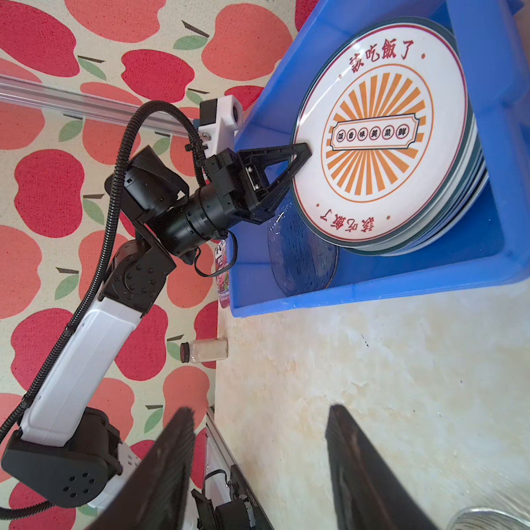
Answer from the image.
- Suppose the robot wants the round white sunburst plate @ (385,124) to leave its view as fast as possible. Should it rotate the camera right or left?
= left
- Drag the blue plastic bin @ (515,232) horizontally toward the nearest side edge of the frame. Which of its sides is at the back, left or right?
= left
